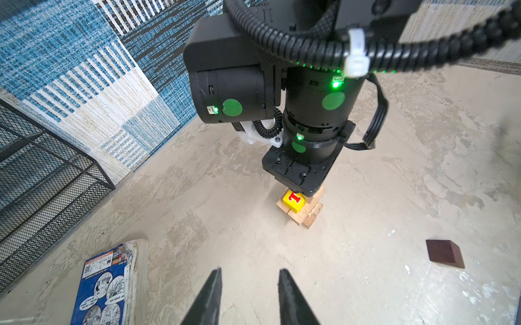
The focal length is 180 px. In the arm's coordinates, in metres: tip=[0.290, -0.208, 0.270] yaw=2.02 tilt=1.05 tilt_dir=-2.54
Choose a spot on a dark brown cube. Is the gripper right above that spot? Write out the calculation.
Dark brown cube: at (445, 253)
Where the gripper would land: (287, 273)
Error right in the picture ≈ 0.233 m
Error up in the picture ≈ 0.020 m
Picture right, in the arm's axes = (cos(yaw), sin(yaw)) = (cos(2.02), sin(2.02)) = (-0.434, 0.901)
Picture up, in the arm's axes = (-sin(yaw), cos(yaw)) = (-0.901, -0.434)
Move = error right × picture right + error up × picture up = 0.233 × (-0.434, 0.901) + 0.020 × (-0.901, -0.434) = (-0.119, 0.201) m
New position = tip + move = (0.290, -0.208) + (-0.119, 0.201) = (0.171, -0.007) m
Distance to move = √((-0.119)² + 0.201²) = 0.234 m
Lined up (within 0.02 m)? 0.234 ≥ 0.02, so no
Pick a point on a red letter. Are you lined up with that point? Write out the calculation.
Red letter: at (294, 199)
Where the gripper would land: (287, 273)
Error right in the picture ≈ 0.028 m
Error up in the picture ≈ 0.095 m
Picture right, in the arm's axes = (cos(yaw), sin(yaw)) = (cos(2.02), sin(2.02)) = (-0.434, 0.901)
Picture up, in the arm's axes = (-sin(yaw), cos(yaw)) = (-0.901, -0.434)
Move = error right × picture right + error up × picture up = 0.028 × (-0.434, 0.901) + 0.095 × (-0.901, -0.434) = (-0.098, -0.016) m
New position = tip + move = (0.290, -0.208) + (-0.098, -0.016) = (0.192, -0.224) m
Distance to move = √((-0.098)² + (-0.016)²) = 0.099 m
Lined up (within 0.02 m)? 0.099 ≥ 0.02, so no
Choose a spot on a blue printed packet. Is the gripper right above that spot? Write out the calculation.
Blue printed packet: at (103, 283)
Where the gripper would land: (287, 273)
Error right in the picture ≈ -0.339 m
Error up in the picture ≈ -0.011 m
Picture right, in the arm's axes = (cos(yaw), sin(yaw)) = (cos(2.02), sin(2.02)) = (-0.434, 0.901)
Picture up, in the arm's axes = (-sin(yaw), cos(yaw)) = (-0.901, -0.434)
Move = error right × picture right + error up × picture up = -0.339 × (-0.434, 0.901) + (-0.011) × (-0.901, -0.434) = (0.157, -0.301) m
New position = tip + move = (0.290, -0.208) + (0.157, -0.301) = (0.447, -0.509) m
Distance to move = √(0.157² + (-0.301)²) = 0.339 m
Lined up (within 0.02 m)? 0.339 ≥ 0.02, so no
